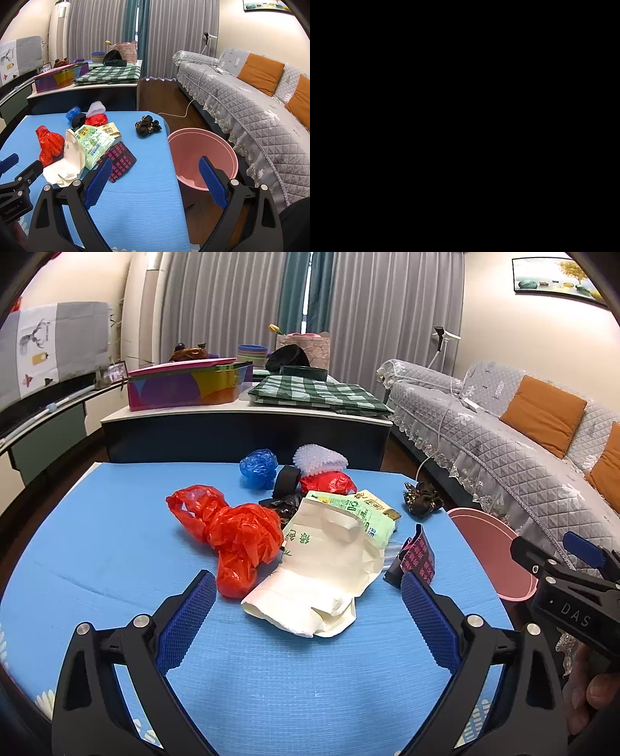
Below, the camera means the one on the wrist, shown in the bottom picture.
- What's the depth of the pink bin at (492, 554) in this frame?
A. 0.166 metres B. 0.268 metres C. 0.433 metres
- C.
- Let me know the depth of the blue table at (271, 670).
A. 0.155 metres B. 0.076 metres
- A.
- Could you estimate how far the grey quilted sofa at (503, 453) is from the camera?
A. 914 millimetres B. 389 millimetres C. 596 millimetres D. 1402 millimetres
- C.
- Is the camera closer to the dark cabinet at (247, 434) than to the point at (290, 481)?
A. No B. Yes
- A.
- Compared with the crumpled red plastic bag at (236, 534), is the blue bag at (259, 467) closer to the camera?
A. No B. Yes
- A.
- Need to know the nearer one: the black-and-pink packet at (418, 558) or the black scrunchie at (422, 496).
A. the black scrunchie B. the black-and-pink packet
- B.
